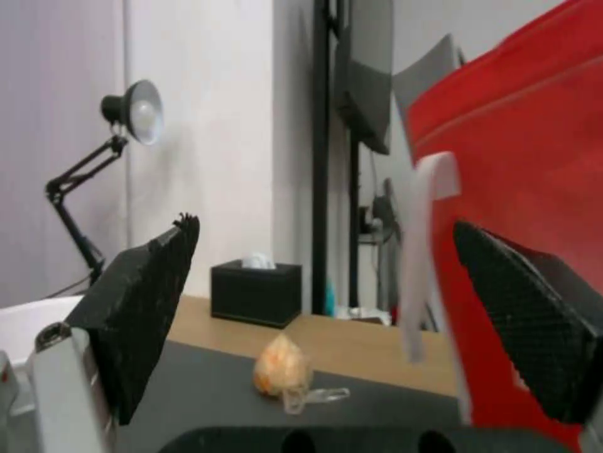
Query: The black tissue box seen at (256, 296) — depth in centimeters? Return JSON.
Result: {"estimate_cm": 70.4}
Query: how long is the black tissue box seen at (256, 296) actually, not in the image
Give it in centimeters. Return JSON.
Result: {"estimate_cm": 22.1}
